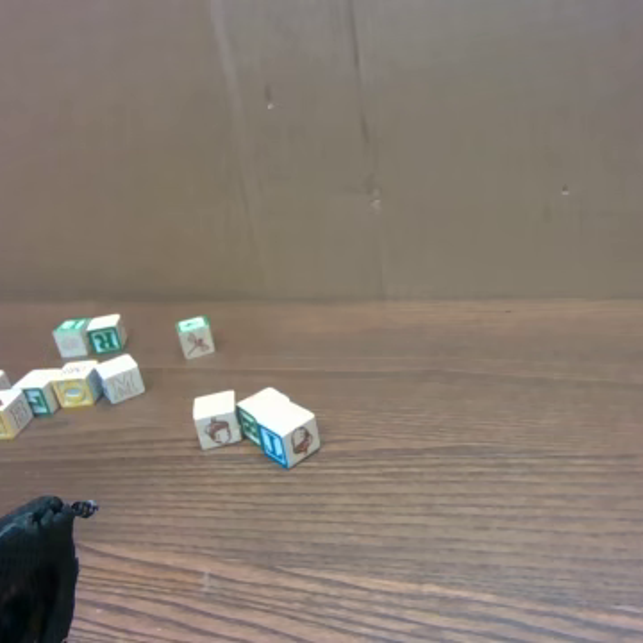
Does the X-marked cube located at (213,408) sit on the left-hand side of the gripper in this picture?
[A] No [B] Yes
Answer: B
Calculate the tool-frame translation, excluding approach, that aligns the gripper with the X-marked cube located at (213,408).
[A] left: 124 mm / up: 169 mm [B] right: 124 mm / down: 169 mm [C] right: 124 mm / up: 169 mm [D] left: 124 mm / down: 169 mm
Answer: D
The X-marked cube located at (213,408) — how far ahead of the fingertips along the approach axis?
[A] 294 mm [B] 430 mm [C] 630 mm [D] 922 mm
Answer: A
